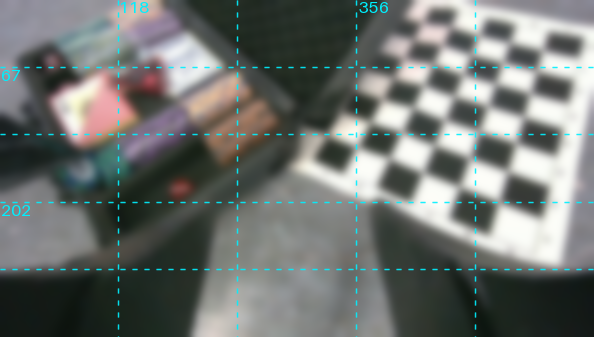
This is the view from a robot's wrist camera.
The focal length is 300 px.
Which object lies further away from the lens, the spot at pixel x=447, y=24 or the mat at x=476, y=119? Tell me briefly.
The spot at pixel x=447, y=24.
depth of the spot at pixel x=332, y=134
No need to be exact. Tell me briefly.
Estimated at 35 centimeters.
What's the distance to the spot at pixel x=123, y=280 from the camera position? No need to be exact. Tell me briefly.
About 7 centimeters from the camera.
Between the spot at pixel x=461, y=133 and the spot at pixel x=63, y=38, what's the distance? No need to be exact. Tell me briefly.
Around 48 centimeters.
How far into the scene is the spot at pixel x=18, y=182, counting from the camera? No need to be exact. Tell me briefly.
Depth: 20 centimeters.
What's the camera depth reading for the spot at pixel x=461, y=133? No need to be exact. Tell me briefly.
About 33 centimeters.
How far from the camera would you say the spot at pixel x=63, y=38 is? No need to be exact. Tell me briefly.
The spot at pixel x=63, y=38 sits about 37 centimeters away.
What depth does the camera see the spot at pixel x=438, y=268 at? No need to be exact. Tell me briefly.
The depth is 8 centimeters.
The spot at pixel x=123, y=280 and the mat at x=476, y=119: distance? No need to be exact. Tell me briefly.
My estimate is 37 centimeters.
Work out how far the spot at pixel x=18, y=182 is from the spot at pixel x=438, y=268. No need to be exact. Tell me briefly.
Estimated: 26 centimeters.
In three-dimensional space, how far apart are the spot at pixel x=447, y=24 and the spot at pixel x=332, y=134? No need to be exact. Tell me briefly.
That's roughly 23 centimeters.
